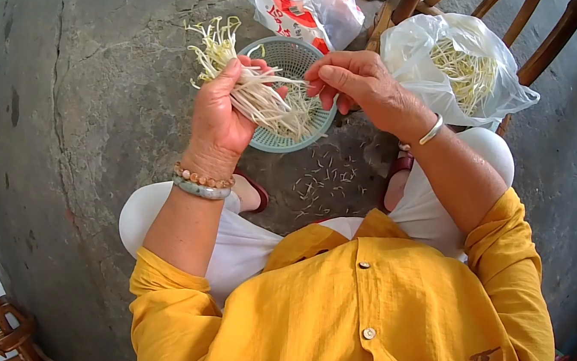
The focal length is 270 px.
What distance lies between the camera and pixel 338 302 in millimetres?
245

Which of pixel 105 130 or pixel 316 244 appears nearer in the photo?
pixel 316 244

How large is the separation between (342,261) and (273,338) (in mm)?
116

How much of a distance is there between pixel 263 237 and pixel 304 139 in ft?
0.935

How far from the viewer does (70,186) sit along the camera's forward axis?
2.556ft

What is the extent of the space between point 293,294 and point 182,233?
13.8 cm

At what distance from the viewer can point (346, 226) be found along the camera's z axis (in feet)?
1.328

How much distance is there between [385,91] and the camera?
0.238 meters

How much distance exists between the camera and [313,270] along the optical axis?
0.282 metres

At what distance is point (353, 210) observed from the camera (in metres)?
0.739

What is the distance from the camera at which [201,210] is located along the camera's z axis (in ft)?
0.919

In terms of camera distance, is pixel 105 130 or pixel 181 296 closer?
pixel 181 296

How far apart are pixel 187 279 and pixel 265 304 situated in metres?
0.101

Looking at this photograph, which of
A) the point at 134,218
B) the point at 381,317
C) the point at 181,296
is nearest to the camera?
the point at 381,317

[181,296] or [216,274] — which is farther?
[216,274]

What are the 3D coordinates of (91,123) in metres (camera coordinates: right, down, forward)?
(-0.697, -0.190, 0.728)

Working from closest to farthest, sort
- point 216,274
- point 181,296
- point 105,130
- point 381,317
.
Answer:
1. point 381,317
2. point 181,296
3. point 216,274
4. point 105,130

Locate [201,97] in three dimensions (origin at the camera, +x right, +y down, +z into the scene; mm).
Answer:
(-87, -83, 247)

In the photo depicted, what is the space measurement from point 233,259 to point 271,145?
32.2 cm

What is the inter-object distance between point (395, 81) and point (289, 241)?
0.279 meters

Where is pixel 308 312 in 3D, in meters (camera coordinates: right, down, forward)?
(0.022, 0.130, 0.237)

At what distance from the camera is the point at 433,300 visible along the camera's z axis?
221 mm

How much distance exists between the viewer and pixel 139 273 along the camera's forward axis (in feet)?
0.882
